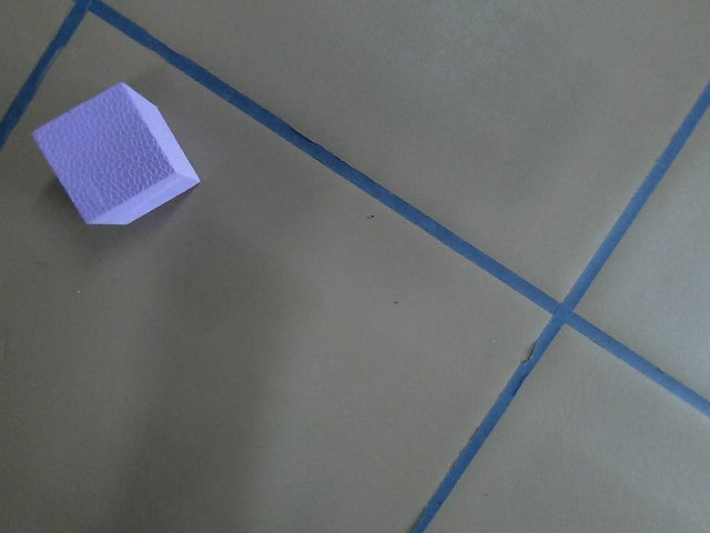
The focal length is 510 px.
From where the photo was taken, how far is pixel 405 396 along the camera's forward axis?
378mm

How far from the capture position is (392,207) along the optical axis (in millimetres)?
366

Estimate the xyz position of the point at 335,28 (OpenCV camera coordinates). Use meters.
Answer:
(-0.014, -0.163, 0.353)

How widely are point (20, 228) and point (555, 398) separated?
0.40 metres

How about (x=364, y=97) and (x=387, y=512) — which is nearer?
(x=364, y=97)

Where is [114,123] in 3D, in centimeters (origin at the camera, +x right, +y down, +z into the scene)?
(-13.8, -8.1, 29.4)

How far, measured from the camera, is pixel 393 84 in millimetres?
359

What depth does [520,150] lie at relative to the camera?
0.37 metres

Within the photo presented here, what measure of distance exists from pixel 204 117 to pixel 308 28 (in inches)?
3.71

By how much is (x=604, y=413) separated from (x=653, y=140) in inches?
8.09

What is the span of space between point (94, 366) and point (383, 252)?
0.22 m

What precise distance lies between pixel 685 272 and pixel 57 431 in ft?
1.55

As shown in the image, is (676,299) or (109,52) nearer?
(109,52)

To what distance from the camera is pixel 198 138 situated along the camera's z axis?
1.163 ft

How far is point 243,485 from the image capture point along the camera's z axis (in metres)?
0.38

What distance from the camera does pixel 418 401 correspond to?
379mm

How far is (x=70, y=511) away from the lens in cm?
37.1

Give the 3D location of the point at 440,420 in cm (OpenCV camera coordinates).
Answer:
(6.3, 11.5, 38.1)

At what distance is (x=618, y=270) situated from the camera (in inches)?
14.91
